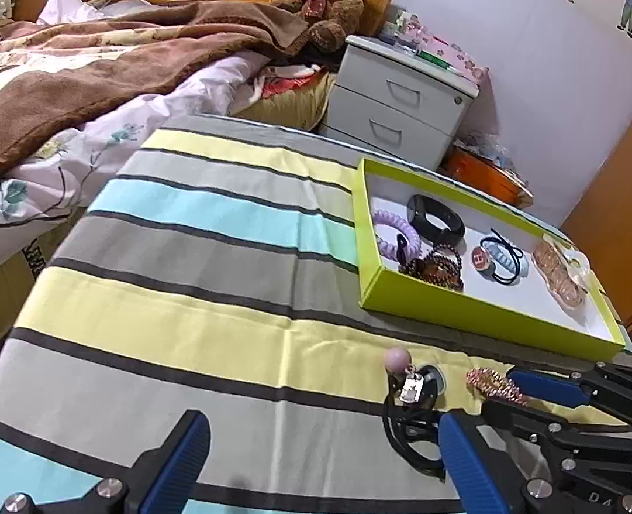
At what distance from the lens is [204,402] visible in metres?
0.15

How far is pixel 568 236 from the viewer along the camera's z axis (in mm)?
1192

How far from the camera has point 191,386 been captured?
0.494ft

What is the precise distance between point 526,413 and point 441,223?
210 millimetres

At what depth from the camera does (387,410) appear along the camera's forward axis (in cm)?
16.7

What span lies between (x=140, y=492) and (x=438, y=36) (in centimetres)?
156.0

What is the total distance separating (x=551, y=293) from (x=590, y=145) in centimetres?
130.7

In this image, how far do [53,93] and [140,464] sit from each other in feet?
2.07

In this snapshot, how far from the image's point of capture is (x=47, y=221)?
0.35 metres

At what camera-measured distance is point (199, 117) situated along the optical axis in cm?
37.1

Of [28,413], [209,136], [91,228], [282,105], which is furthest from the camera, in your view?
[282,105]

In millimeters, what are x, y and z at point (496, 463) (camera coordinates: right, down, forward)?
(48, 53, 75)

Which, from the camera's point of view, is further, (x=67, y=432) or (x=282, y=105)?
(x=282, y=105)

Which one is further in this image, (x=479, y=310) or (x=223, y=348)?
(x=479, y=310)

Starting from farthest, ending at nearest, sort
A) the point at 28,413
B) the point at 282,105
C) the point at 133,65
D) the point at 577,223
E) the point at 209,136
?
the point at 577,223 > the point at 282,105 > the point at 133,65 > the point at 209,136 > the point at 28,413

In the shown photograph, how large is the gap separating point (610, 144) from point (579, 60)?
0.37 metres

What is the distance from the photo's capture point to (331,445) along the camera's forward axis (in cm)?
14.8

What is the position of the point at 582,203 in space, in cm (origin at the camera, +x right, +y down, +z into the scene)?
(108.4, -27.2, 117.7)

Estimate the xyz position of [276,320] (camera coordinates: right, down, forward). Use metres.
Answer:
(-0.022, 0.034, 0.193)

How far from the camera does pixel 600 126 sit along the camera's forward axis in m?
1.06

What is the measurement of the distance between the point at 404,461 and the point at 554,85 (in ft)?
5.01

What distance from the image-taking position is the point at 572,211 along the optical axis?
129.3 centimetres
